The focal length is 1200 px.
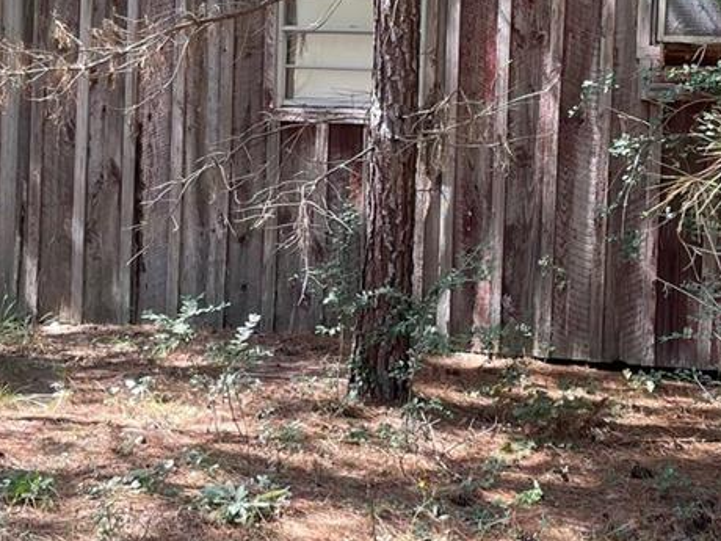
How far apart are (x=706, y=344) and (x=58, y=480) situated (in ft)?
11.5

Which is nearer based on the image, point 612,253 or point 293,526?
point 293,526

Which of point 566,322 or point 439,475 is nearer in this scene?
point 439,475

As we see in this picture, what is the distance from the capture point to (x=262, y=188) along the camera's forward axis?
7140mm

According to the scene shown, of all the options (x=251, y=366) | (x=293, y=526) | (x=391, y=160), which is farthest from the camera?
(x=251, y=366)

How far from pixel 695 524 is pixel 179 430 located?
224cm

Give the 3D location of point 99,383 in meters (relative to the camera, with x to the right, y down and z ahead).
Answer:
(-1.30, 0.56, 6.30)

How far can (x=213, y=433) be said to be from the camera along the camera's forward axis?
5.39m

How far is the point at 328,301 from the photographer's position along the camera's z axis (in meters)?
5.62

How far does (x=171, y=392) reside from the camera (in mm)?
6138

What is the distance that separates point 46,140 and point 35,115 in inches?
6.6

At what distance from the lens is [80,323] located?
7.55 meters

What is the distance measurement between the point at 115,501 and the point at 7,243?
348 centimetres

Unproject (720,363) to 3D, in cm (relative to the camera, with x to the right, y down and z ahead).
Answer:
(196, 50, 650)

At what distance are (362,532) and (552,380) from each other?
7.84 ft

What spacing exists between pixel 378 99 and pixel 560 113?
167 cm

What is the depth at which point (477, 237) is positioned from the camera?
6819 millimetres

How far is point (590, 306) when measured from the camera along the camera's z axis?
6668 millimetres

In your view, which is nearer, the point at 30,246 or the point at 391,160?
the point at 391,160

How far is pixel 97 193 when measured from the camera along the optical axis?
24.3 feet

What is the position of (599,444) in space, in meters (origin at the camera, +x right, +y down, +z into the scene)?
(1.08, 0.78, 5.49)

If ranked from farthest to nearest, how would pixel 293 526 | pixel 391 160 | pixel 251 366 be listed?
pixel 251 366 → pixel 391 160 → pixel 293 526

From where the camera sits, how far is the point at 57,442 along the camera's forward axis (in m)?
5.24
